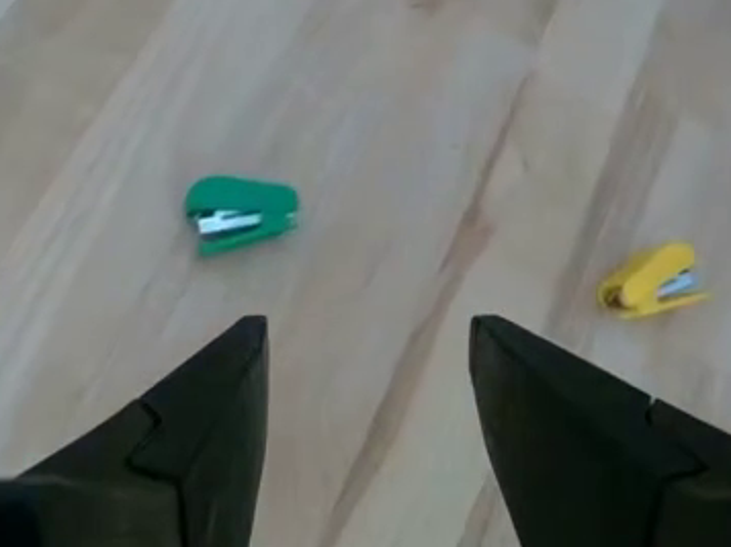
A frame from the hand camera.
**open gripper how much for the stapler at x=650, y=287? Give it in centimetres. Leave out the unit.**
2.5

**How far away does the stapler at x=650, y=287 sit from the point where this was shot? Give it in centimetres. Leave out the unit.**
25.6

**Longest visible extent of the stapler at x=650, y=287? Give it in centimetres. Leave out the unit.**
3.8

